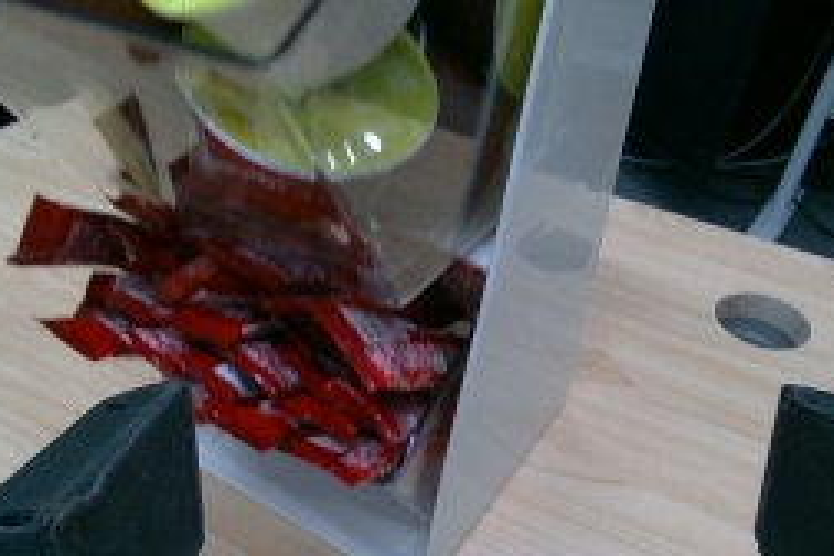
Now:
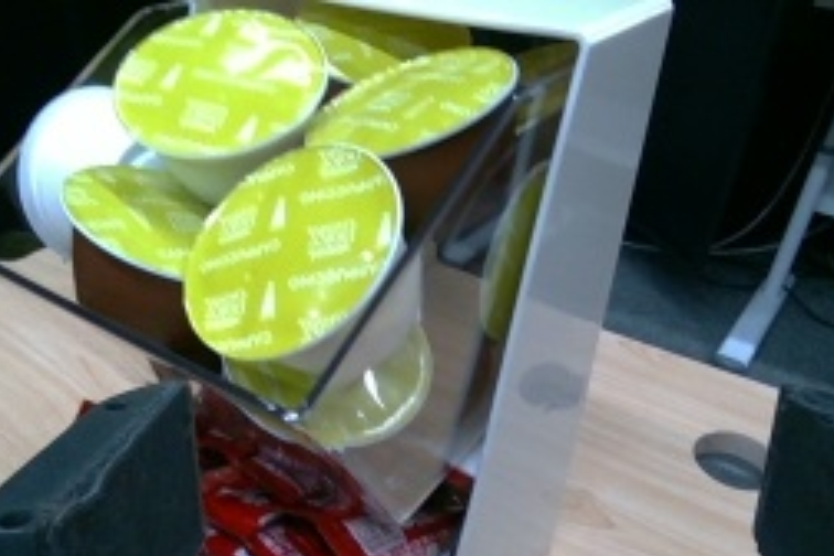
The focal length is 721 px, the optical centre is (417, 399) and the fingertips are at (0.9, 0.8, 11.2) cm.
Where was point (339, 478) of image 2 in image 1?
[329, 253]
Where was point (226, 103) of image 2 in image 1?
out of view
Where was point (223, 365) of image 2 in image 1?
[181, 34]
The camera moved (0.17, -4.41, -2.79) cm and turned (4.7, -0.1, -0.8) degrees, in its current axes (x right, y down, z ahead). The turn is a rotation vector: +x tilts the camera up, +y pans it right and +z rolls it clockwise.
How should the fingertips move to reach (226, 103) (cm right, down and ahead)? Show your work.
In image 1: out of view, so can't triangulate
Depth ≈ 17.3 cm
Right of the camera = (x - centre x) · depth / focal length = (226 - 417) · 17.3 / 721 = -4.6 cm
Down from the camera = (y - centre y) · depth / focal length = (103 - 399) · 17.3 / 721 = -7.1 cm
From the fingertips = (right, down, depth) - fingertips = (-4.6, -7.1, 17.3) - (0.9, 0.8, 11.2) = (-5.5, -7.9, 6.1) cm
Between the fingers? no
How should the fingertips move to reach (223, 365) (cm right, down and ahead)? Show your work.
In image 1: (181, 34)
Lens distortion: small
Without the rotation = (181, 34) rotated by (-4.7, 0.1, 0.8) degrees = (196, 103)
Shift in y = 103 - 365 = -262 px
Pixels from centre = 103 - 399 = -296 px
Depth = (focal length · move down - pixels from centre · move ahead) / shift = (721 · (-4.41) - (-296) · (-2.79)) / (-262) = (-3179.61 - 825.84) / (-262) = -4005.45 / (-262) = 15.3 cm
Right of the camera = (x - centre x) · depth / focal length = (223 - 417) · 15.3 / 721 = -4.1 cm
Down from the camera = (y - centre y) · depth / focal length = (365 - 399) · 15.3 / 721 = -0.7 cm
From the fingertips = (right, down, depth) - fingertips = (-4.1, -0.7, 15.3) - (0.9, 0.8, 11.2) = (-5.0, -1.5, 4.1) cm
Between the fingers? no
